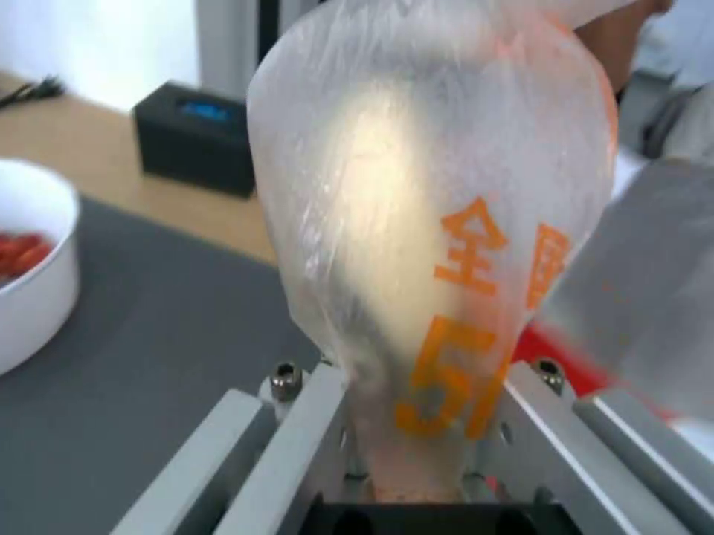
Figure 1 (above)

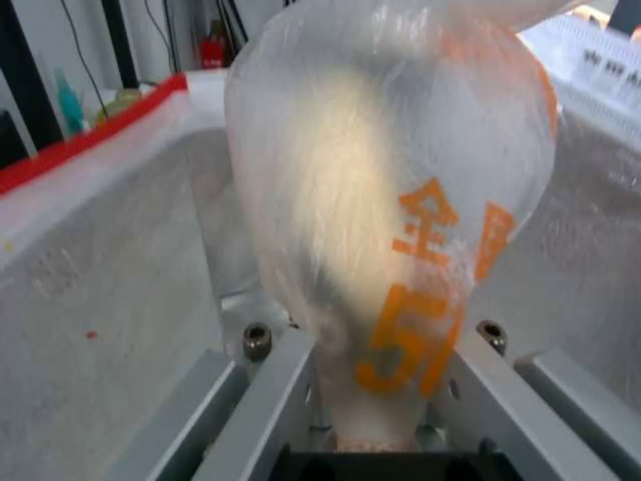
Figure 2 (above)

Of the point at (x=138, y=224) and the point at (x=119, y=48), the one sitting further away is the point at (x=119, y=48).
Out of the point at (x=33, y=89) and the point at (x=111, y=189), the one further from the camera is the point at (x=33, y=89).
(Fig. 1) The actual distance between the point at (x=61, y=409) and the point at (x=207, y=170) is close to 369 mm.
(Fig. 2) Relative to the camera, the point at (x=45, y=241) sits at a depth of 154 mm.
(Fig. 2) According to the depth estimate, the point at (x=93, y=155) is 163 mm from the camera.
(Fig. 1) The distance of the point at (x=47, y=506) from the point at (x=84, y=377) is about 109 mm.
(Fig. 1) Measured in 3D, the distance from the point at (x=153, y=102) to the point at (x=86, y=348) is 380 mm.
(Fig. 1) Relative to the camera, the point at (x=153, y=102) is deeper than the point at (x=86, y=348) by 227 mm.
